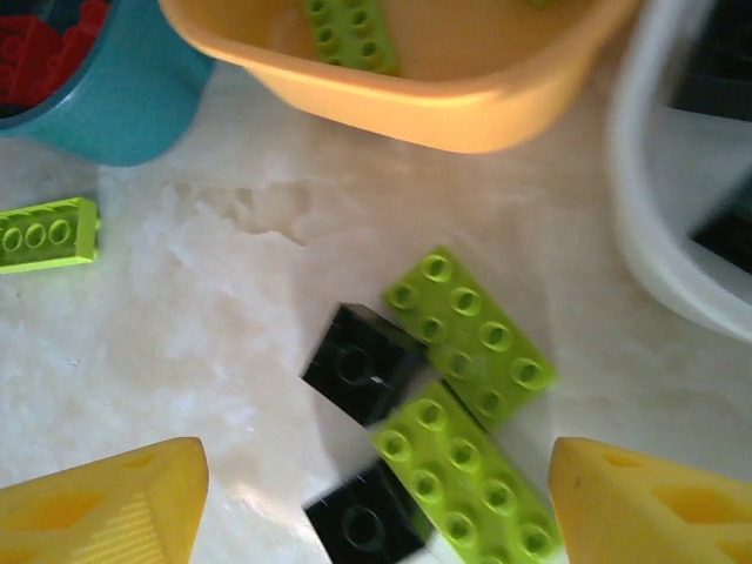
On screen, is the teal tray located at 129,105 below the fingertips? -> no
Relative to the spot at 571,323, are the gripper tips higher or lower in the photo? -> lower
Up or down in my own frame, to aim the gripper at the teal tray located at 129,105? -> up
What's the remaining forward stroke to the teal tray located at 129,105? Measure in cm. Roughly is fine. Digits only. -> 13
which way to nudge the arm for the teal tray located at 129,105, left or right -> left
